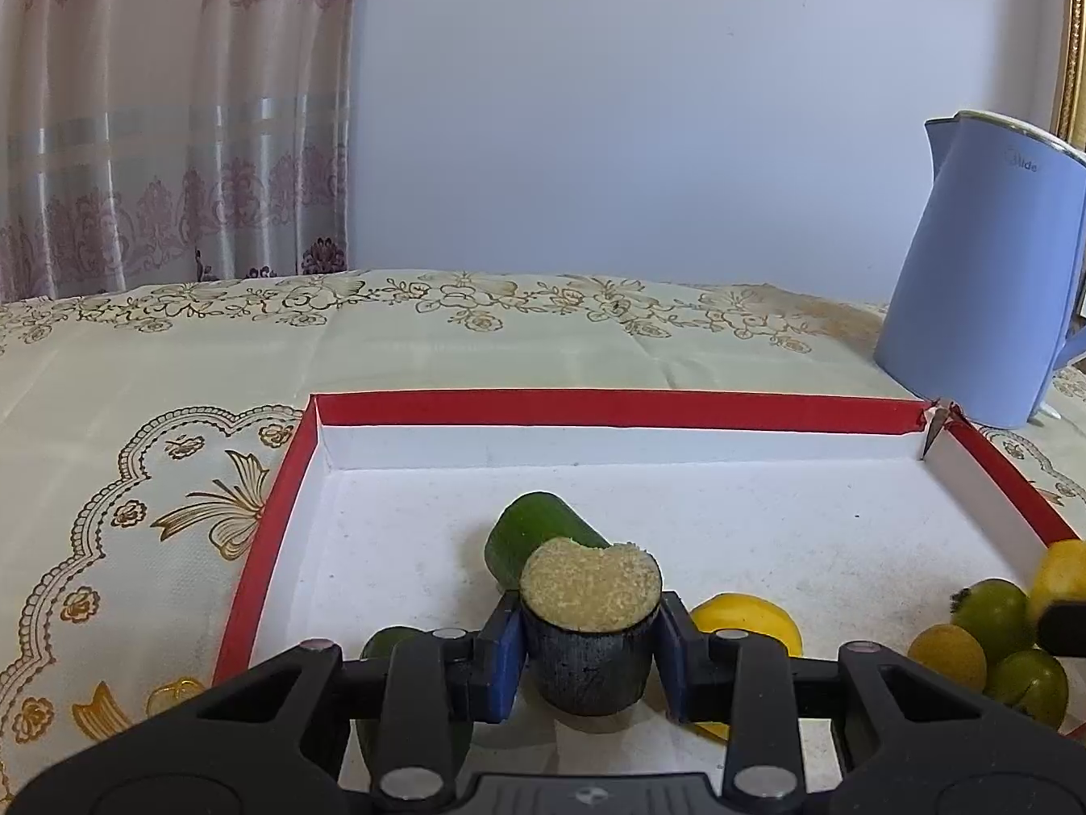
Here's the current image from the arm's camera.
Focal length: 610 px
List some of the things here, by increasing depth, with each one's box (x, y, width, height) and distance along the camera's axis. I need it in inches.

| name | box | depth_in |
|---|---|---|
| green tomato | [984, 649, 84, 80] | 5.7 |
| yellow lemon | [690, 592, 112, 149] | 6.5 |
| green tomato | [951, 579, 84, 88] | 6.8 |
| green cucumber | [484, 491, 126, 100] | 7.1 |
| white red box | [214, 390, 860, 389] | 8.8 |

